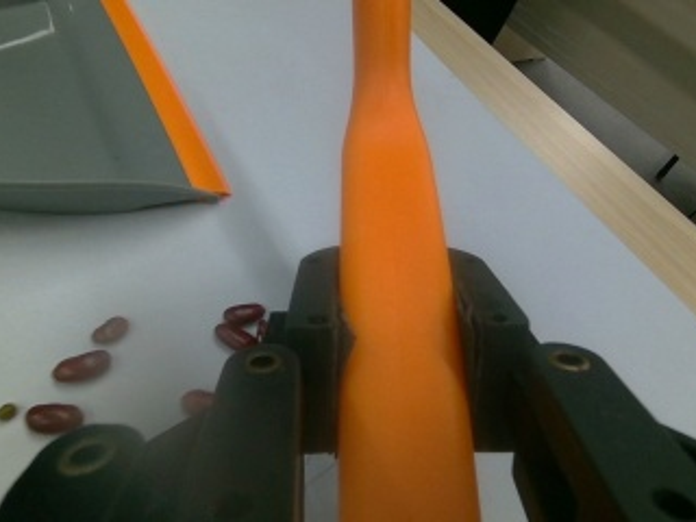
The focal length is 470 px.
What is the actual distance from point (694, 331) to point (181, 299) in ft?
0.732

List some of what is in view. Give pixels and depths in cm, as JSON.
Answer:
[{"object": "dustpan", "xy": [18, 109], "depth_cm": 20.9}, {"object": "orange handle", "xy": [396, 272], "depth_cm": 8.3}]

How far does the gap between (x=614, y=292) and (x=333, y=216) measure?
0.135 metres

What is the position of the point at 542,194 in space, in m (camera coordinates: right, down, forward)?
(0.104, -0.036, 0.253)

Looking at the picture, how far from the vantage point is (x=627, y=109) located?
122.1cm

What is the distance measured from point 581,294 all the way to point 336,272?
161mm

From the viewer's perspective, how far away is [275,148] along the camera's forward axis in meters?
0.232

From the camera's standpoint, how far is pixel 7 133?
199 mm

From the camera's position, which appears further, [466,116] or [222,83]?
[466,116]

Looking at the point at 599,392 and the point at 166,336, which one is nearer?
the point at 599,392

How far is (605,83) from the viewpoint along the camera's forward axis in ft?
4.085

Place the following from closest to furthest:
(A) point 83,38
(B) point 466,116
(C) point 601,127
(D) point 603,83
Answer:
1. (A) point 83,38
2. (B) point 466,116
3. (D) point 603,83
4. (C) point 601,127

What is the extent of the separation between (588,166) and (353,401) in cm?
29.9

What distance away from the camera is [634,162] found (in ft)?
5.114

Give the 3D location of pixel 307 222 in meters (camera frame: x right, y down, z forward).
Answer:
(-0.017, -0.017, 0.206)

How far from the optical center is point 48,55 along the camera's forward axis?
235mm

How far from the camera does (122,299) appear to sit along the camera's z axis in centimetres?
16.6

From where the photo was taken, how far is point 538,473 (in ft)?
0.218
